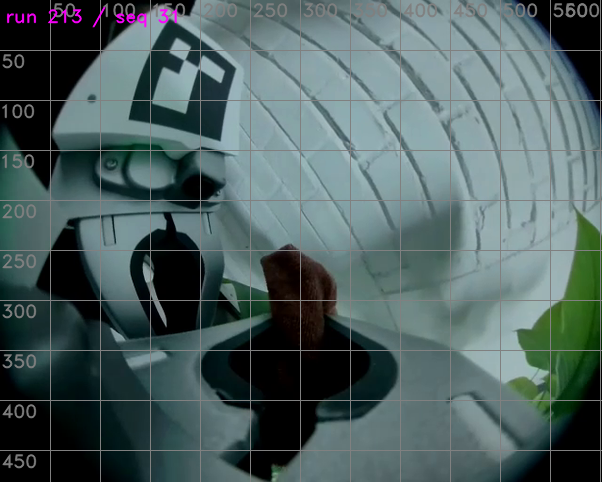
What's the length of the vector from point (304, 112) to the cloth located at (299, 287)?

24.7cm

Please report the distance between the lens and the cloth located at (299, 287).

It's about 9.1cm away.

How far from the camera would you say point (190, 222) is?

8.1cm from the camera.

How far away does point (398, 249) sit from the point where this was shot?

The camera is 21.4cm from point (398, 249).

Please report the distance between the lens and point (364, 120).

Its depth is about 14.9cm.

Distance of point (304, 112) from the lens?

Close to 17.7cm.

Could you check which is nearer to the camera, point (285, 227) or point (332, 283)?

It's point (332, 283).

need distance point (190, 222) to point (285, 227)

Close to 23.8cm.

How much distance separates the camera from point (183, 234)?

Looks like 7.6cm.

